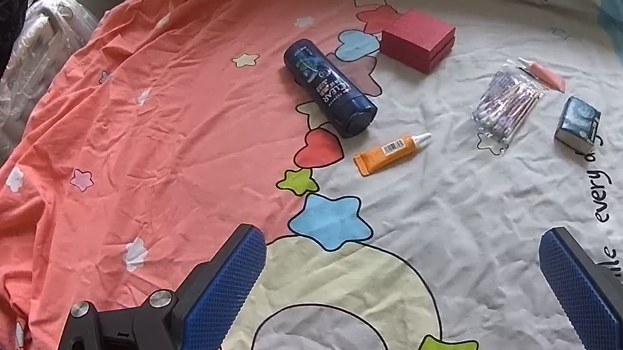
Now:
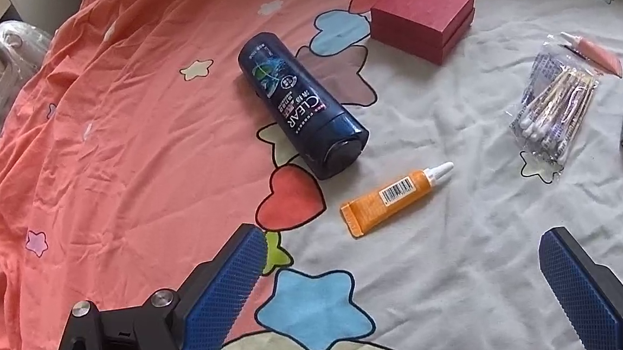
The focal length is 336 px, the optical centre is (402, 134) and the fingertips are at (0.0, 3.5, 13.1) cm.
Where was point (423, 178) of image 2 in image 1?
[411, 140]
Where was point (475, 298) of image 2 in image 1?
[442, 218]
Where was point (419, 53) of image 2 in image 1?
[413, 65]
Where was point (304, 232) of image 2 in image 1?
[329, 170]
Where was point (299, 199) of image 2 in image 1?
[326, 150]
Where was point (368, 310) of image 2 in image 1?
[369, 222]
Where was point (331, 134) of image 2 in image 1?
[353, 107]
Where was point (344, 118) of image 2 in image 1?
[361, 99]
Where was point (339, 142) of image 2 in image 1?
[358, 112]
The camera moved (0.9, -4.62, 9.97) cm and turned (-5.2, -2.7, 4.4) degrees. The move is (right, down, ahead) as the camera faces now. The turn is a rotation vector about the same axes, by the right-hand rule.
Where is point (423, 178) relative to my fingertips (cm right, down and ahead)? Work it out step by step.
Same point in image 1: (411, 140)
Lens distortion: small
With the camera's turn undone = (411, 140) rotated by (5.2, 2.7, -4.4) degrees = (426, 108)
Disparity in y = 108 - 178 = -70 px
Pixels from centre = 108 - 134 = -26 px
Depth = (focal length * move down - pixels from centre * move ahead) / disparity = (336 * (-4.62) - (-26) * 9.97) / (-70) = (-1552.32 - (-259.22)) / (-70) = -1293.1 / (-70) = 18.5 cm
Right of the camera = (x - centre x) * depth / focal length = (423 - 402) * 18.5 / 336 = 1.2 cm
Down from the camera = (y - centre y) * depth / focal length = (178 - 134) * 18.5 / 336 = 2.4 cm
From the fingertips = (right, down, depth) - fingertips = (1.2, 2.4, 18.5) - (0.0, 3.5, 13.1) = (1.2, -1.1, 5.4) cm
Between the fingers? no
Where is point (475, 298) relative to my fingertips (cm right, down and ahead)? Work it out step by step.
Same point in image 1: (442, 218)
Lens distortion: too large to triangulate
Estimated depth ~ 15.9 cm
Right of the camera ~ 3.9 cm
Down from the camera ~ 8.7 cm
From the fingertips = (right, down, depth) - fingertips = (3.9, 8.7, 15.9) - (0.0, 3.5, 13.1) = (3.9, 5.2, 2.8) cm
Between the fingers? no
